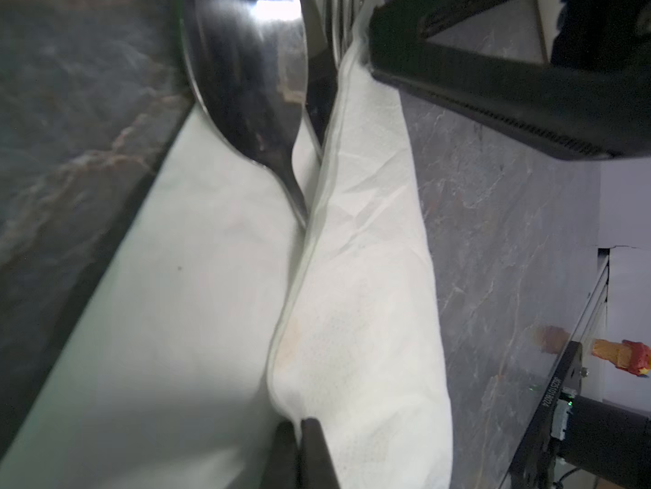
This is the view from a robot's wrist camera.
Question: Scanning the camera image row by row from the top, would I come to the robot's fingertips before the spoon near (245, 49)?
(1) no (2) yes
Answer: (1)

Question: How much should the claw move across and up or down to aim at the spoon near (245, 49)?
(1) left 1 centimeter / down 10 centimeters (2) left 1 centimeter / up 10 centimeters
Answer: (2)

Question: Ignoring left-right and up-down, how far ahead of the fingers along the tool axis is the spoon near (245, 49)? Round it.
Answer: 3 centimeters

